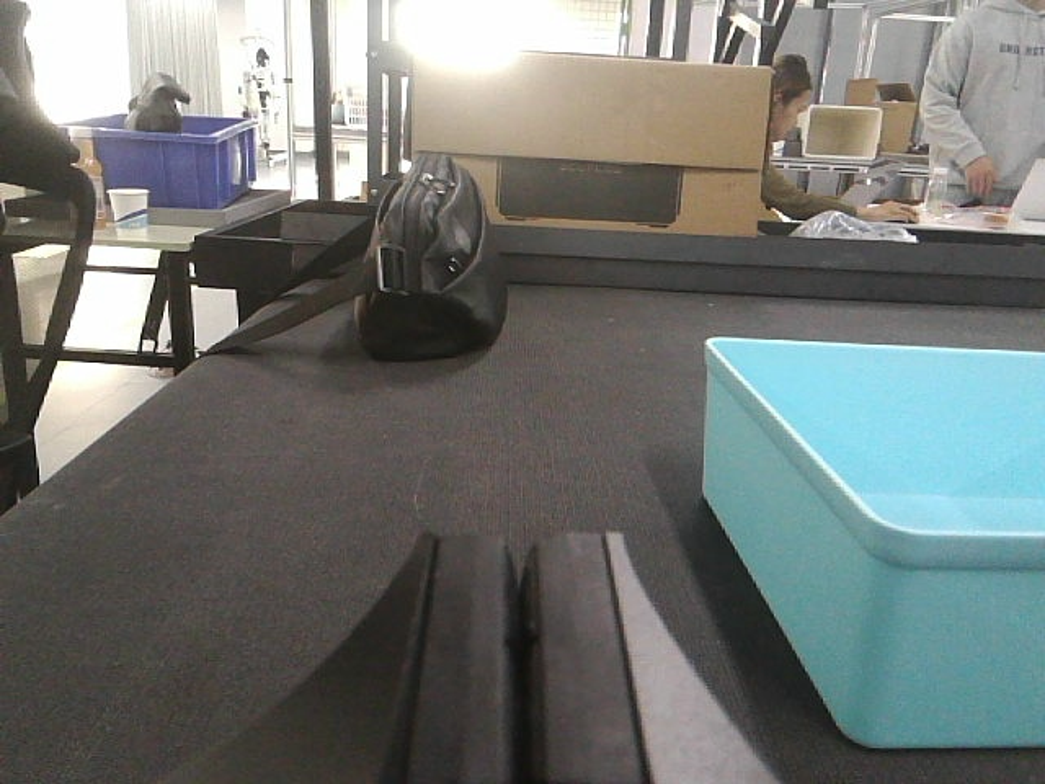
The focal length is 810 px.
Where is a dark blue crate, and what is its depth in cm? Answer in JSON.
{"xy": [165, 162], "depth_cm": 166.1}
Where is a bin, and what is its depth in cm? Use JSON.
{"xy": [882, 556], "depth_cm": 28.2}
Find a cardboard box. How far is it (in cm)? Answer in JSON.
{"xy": [586, 141], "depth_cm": 106.6}
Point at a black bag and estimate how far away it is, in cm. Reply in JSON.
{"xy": [430, 263], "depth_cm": 73.3}
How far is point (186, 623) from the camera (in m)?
0.37
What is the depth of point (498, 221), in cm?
108.5
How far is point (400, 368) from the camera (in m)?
0.74
